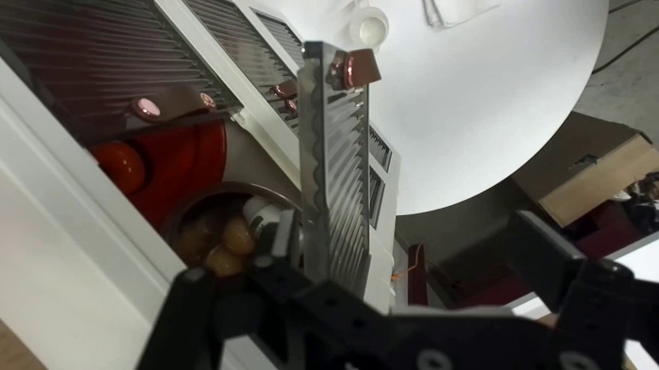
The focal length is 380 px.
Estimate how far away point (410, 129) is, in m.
0.939
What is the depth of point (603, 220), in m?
1.194
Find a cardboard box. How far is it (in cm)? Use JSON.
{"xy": [598, 155], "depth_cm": 119.4}
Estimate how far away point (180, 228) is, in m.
0.392
